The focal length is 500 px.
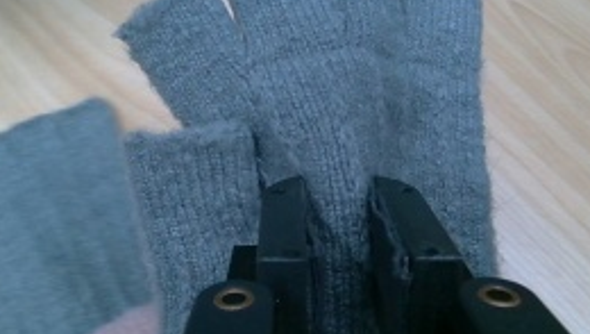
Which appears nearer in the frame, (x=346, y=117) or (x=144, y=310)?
(x=346, y=117)

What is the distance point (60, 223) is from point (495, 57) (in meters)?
0.220

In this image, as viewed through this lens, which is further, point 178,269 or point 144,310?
point 144,310

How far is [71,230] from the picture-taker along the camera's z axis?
0.205 meters

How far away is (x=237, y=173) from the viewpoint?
0.432 feet

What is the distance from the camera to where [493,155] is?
23.2 centimetres

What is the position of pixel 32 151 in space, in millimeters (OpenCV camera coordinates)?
(-115, -7, 216)

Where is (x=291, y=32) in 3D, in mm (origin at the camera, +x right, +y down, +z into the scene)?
(-1, -41, 154)

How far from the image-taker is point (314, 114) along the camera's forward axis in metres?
0.130

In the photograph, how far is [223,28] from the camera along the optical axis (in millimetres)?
166

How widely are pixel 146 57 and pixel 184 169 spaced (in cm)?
6.1

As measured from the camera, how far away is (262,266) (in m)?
0.075

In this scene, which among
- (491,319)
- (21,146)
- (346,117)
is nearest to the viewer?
(491,319)

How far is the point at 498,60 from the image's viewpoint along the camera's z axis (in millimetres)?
251

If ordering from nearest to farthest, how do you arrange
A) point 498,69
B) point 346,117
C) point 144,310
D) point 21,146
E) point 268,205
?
point 268,205 → point 346,117 → point 144,310 → point 21,146 → point 498,69

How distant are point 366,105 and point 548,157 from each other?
14.0 cm

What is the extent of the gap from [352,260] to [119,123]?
0.514 ft

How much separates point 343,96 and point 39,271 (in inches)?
5.80

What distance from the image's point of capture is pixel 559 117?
0.241m

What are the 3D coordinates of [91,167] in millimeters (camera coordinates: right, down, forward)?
(-89, 0, 215)

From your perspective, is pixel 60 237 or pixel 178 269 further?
pixel 60 237

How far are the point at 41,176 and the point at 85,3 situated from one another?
3.83 inches

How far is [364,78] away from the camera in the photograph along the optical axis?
5.54 inches
